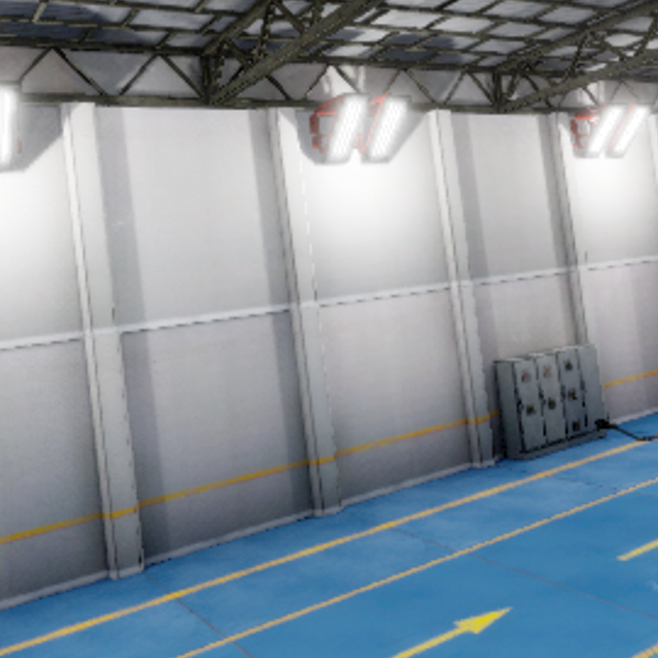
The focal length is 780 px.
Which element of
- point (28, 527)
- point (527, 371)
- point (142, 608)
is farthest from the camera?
point (527, 371)

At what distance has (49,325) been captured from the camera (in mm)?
12984

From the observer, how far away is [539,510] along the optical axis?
14.2 m

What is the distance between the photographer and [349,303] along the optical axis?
16.1 m

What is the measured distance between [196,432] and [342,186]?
18.9ft

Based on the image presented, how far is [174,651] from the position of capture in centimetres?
1042

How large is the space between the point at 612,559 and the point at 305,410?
6.11 m

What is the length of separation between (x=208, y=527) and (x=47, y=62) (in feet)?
28.4

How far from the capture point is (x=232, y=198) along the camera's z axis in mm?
14726

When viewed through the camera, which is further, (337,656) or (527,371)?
(527,371)

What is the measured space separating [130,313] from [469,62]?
988 centimetres

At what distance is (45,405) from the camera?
13.0 m

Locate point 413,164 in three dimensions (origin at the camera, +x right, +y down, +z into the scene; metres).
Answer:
(1.86, -3.72, 17.00)

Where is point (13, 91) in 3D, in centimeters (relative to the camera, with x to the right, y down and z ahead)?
(-482, -367, 1157)

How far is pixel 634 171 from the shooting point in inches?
826

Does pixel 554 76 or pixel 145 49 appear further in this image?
pixel 554 76

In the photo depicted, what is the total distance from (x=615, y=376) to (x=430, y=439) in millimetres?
6201

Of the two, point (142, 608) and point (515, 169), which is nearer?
point (142, 608)

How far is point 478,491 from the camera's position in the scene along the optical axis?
1587cm

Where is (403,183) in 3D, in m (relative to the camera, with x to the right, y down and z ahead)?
(1.63, -3.25, 16.86)

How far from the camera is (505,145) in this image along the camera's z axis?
1849cm

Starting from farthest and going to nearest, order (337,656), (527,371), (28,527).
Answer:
(527,371), (28,527), (337,656)

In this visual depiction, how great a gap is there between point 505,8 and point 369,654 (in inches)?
442
